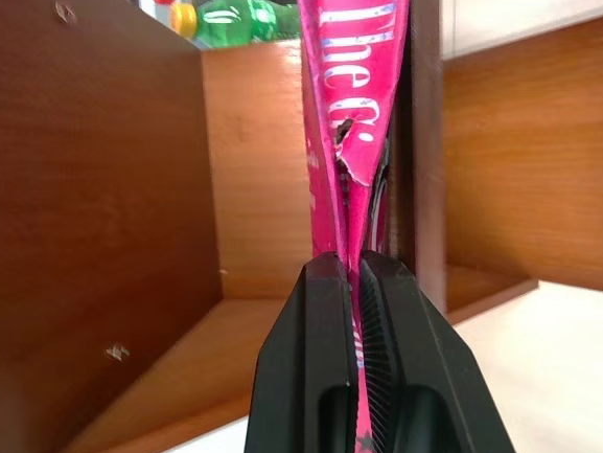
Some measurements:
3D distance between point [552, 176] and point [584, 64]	7.0 centimeters.
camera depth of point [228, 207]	30.3 centimeters.
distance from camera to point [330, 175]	9.7 centimeters.
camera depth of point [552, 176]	27.2 centimeters.
